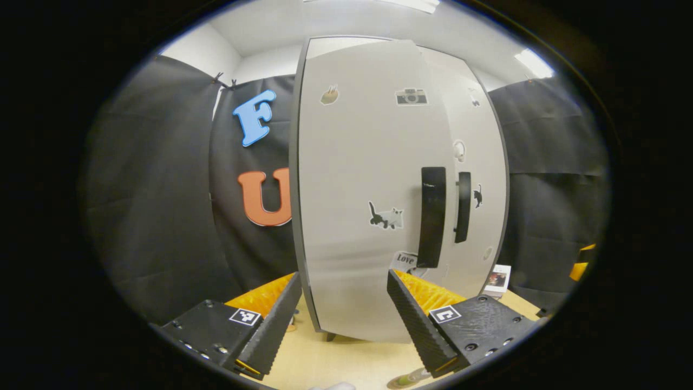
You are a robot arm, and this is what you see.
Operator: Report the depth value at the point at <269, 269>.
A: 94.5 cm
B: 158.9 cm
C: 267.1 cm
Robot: A
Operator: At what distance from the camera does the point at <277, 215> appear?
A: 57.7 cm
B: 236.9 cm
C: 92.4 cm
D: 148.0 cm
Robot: C
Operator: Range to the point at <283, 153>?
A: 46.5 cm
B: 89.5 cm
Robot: B
